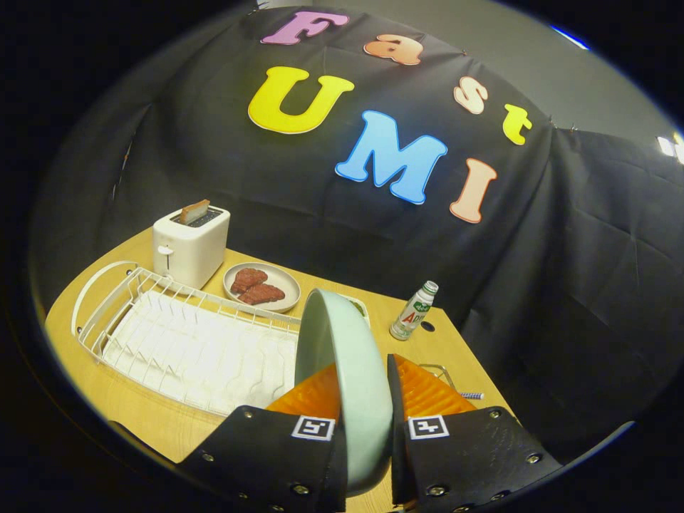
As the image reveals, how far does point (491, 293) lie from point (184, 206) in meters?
1.41

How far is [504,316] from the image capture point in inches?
33.59

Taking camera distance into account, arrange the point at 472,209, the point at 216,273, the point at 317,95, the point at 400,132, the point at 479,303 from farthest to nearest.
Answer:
the point at 479,303 > the point at 472,209 > the point at 400,132 > the point at 317,95 > the point at 216,273

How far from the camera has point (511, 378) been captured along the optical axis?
66.7cm

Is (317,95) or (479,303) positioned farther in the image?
(479,303)

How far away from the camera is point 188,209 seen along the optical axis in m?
0.44

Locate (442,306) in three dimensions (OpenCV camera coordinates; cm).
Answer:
(49.8, 28.8, 106.3)

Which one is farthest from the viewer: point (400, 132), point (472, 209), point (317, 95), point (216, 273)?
point (472, 209)

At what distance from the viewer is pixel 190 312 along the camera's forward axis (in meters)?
0.40

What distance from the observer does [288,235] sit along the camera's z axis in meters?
0.83

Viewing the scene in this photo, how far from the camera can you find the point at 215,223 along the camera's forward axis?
0.49m

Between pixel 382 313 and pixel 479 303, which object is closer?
pixel 382 313

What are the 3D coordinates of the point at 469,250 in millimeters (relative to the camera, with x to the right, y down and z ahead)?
(593, -38, 975)

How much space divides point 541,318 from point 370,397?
3.354ft

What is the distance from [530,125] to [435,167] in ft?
2.57

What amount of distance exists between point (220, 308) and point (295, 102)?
2.542ft

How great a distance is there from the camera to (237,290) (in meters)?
0.52

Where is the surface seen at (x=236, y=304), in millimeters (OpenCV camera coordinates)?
(-204, 100, 404)

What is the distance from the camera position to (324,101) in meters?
0.66

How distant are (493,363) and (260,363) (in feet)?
3.28

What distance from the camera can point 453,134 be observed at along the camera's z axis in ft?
2.51

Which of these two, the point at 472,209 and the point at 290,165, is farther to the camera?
the point at 472,209

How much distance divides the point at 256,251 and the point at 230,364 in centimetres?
55.7
